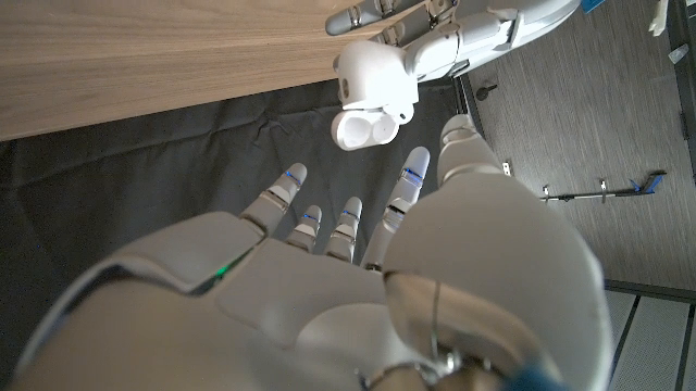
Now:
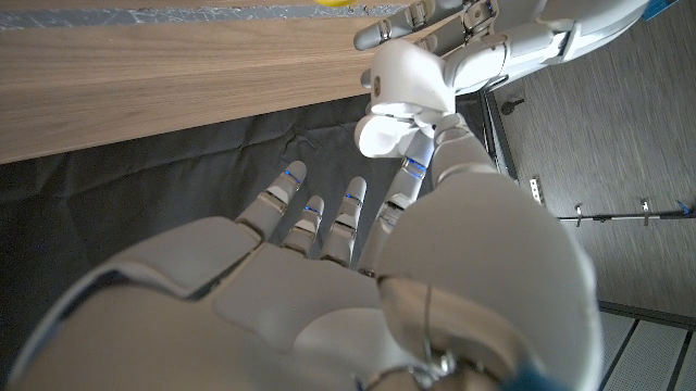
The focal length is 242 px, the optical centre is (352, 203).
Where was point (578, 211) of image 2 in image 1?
[545, 191]
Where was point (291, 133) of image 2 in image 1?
[264, 118]
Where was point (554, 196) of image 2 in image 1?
[524, 178]
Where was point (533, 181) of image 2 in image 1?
[505, 165]
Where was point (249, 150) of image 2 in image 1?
[219, 136]
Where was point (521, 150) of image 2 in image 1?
[495, 134]
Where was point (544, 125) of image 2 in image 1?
[515, 110]
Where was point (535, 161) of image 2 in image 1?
[507, 145]
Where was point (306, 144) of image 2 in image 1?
[279, 130]
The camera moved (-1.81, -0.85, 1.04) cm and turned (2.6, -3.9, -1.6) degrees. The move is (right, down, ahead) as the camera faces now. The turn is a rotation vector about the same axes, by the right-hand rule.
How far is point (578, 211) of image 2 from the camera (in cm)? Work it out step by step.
Same point in image 1: (545, 191)
Lens distortion: small
With the camera's turn undone = (545, 191) rotated by (-2.6, 3.9, 1.6) degrees = (574, 208)
Disparity in x = 574 - 578 = -4 px, too small to triangulate
Depth by eye ~ 159.5 cm
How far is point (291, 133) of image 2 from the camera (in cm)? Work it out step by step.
Same point in image 1: (264, 118)
Lens distortion: small
With the camera's turn undone = (264, 118) rotated by (-2.6, 3.9, 1.6) degrees = (286, 130)
Disparity in x = 286 - 291 = -5 px, too small to triangulate
Depth by eye ~ 55.2 cm
